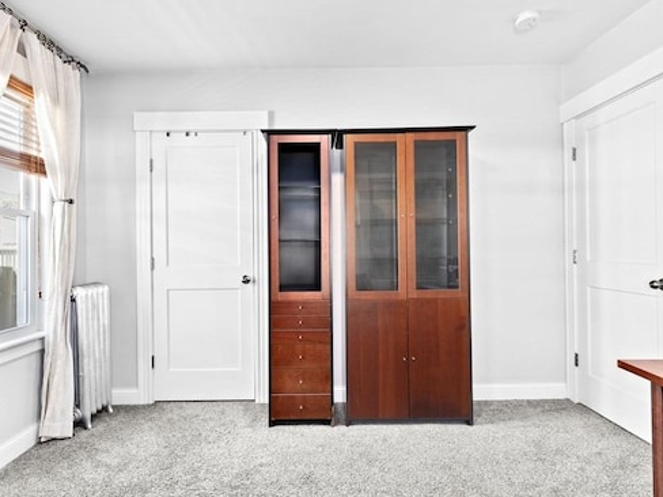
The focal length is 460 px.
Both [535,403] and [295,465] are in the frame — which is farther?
[535,403]

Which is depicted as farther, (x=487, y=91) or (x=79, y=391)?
(x=487, y=91)

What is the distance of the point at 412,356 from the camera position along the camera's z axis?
3166 millimetres

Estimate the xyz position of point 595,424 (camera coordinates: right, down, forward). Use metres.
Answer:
(1.75, 1.17, 3.15)

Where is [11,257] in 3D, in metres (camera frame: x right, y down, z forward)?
(-1.98, 0.05, 2.79)

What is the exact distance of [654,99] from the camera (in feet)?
9.07

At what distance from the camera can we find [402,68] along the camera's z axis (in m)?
3.66

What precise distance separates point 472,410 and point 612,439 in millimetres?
816

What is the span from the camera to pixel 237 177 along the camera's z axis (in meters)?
3.62

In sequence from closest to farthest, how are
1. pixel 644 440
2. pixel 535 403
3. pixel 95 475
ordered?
1. pixel 95 475
2. pixel 644 440
3. pixel 535 403

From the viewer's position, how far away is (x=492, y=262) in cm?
371

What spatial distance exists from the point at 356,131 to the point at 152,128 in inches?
63.8

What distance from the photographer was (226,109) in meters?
3.61

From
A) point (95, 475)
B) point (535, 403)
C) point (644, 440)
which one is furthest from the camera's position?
point (535, 403)

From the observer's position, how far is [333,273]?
12.0 feet

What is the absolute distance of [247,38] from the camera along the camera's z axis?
3081 millimetres

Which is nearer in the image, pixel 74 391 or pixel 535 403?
pixel 74 391

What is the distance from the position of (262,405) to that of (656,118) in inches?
126

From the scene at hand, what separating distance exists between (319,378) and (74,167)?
2.23 m

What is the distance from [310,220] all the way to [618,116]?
2120 millimetres

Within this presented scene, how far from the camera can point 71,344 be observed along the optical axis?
3.03 m

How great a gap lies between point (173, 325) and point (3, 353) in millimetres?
1222

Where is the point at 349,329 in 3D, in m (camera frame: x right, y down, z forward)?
(0.12, 0.55, 3.17)
